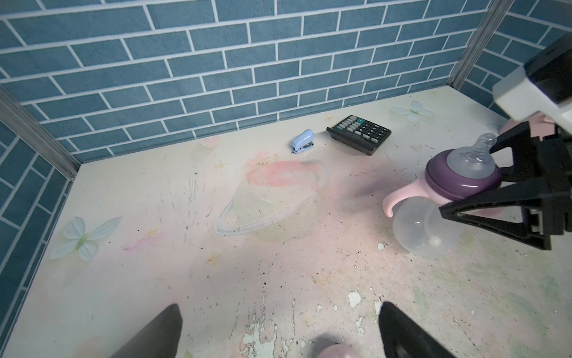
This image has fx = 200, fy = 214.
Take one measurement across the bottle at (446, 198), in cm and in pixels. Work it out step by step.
Physical span ≈ 15.7 cm
Edge pixels: (397, 240), (493, 160)
Span in the image = √((493 − 397)² + (240 − 160)²) = 125 px
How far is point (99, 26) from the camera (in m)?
0.355
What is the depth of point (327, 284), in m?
0.307
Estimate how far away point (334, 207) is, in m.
0.388
